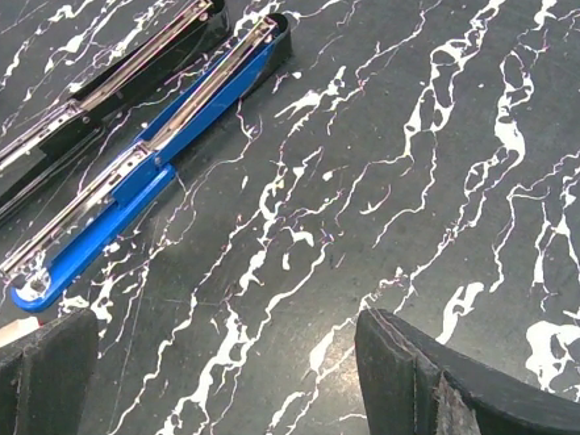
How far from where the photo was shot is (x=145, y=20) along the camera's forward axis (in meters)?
0.46

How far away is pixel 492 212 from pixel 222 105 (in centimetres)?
20.3

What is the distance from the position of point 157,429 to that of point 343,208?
0.624 ft

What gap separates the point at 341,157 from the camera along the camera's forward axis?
372mm

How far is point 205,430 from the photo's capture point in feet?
1.02

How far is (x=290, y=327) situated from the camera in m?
0.33

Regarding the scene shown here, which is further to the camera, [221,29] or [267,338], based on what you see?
[221,29]

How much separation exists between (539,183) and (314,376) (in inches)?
7.40

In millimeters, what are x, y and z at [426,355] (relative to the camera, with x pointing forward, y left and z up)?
(103, -27, -27)

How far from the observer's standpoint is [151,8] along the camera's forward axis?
461mm

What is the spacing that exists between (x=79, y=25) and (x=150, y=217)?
0.704 ft

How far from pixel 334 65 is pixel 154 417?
28.4 cm

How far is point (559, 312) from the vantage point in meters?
0.31

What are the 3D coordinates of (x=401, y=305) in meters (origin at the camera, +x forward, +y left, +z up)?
(0.324, -0.069, -0.055)

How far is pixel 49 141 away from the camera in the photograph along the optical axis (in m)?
0.39

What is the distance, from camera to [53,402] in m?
0.11

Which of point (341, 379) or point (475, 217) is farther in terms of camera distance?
point (475, 217)

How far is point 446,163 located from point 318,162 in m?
0.09

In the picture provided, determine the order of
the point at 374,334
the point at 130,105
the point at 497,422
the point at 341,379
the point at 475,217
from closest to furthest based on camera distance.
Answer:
1. the point at 497,422
2. the point at 374,334
3. the point at 341,379
4. the point at 475,217
5. the point at 130,105

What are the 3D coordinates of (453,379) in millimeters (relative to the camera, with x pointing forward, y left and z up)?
(90, -28, -28)

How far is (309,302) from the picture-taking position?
1.094 ft

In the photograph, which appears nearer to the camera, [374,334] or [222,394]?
[374,334]

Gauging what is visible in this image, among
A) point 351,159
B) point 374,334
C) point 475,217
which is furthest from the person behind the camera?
point 351,159
